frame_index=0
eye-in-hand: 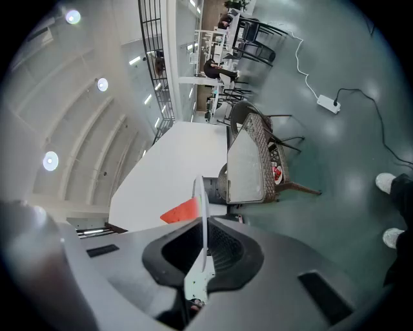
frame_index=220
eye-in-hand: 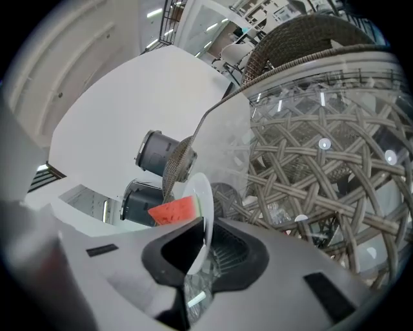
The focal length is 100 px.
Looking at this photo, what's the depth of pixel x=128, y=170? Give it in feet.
5.1
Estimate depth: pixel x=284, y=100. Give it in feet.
0.3
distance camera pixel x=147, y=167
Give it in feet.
3.9
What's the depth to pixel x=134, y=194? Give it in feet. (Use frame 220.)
3.6
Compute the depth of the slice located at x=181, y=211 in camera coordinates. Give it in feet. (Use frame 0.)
0.4
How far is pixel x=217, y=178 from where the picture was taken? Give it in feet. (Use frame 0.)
6.7
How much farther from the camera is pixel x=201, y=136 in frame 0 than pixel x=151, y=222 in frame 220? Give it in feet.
6.8
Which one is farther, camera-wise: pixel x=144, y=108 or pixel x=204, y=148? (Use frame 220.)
pixel x=144, y=108
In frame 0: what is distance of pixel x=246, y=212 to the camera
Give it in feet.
5.4
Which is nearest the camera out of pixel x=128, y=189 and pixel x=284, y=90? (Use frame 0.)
pixel x=284, y=90
